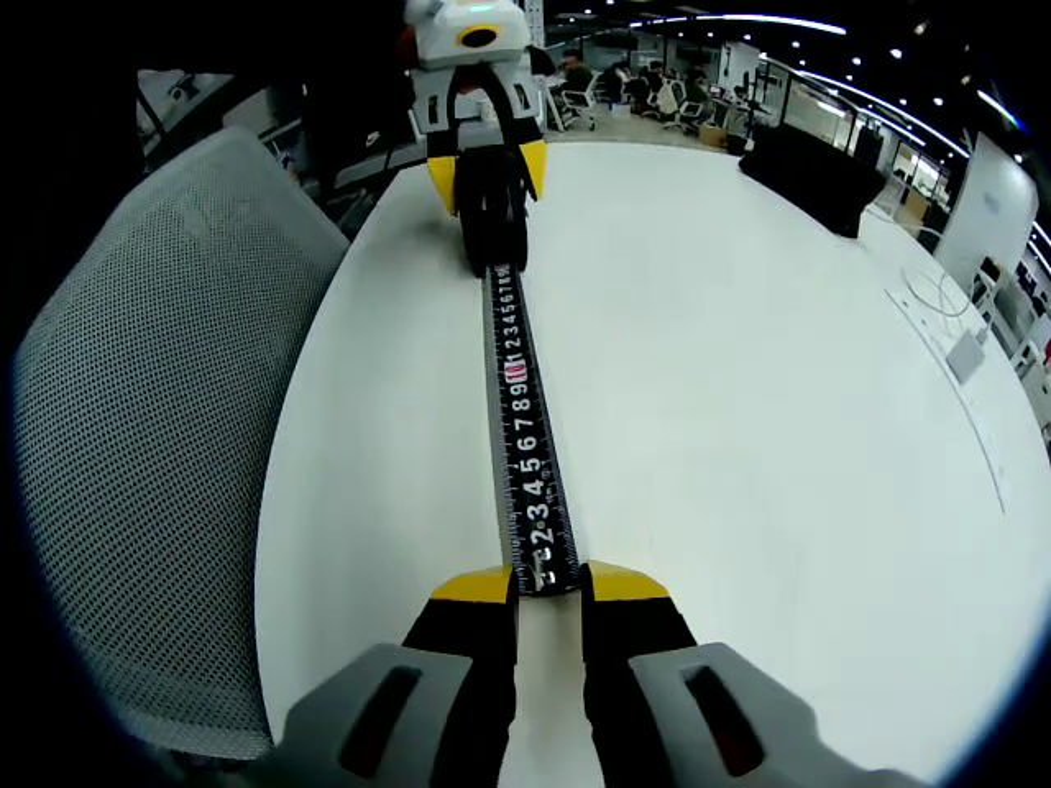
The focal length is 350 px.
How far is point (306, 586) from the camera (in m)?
0.119
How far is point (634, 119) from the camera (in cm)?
364.1
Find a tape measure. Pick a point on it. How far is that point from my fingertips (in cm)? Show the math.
Where the fingertips would meet: pixel (548, 562), depth ≈ 12.5 cm
Tape measure: pixel (534, 513), depth ≈ 13.1 cm
Forward = object depth - fingertip depth = 13.1 - 12.5 = 0.6 cm
Right of the fingertips ≈ -0.6 cm
Down from the fingertips ≈ -1.9 cm
Total distance = sqrt(forward^2 + right^2 + down^2) = sqrt(0.6^2 + (-0.6)^2 + (-1.9)^2) = 2.1 cm
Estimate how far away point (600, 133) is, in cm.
307.5
